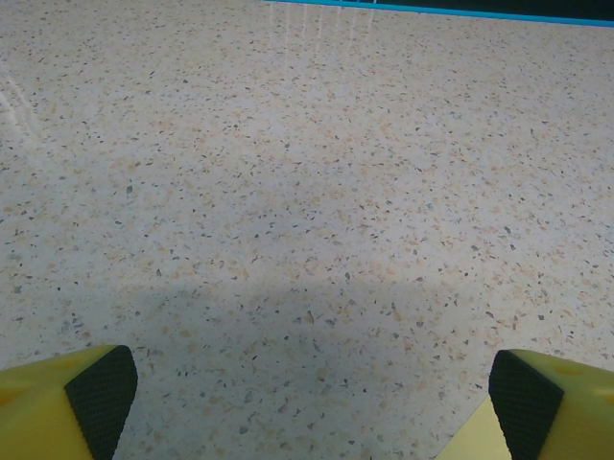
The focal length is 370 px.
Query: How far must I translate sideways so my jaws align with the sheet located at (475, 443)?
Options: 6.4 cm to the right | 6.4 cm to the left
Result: 6.4 cm to the right
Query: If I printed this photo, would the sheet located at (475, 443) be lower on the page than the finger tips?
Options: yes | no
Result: yes
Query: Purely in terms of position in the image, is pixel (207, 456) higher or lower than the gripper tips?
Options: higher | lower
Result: lower
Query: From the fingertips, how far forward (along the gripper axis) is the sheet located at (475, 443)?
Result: 2.4 cm.
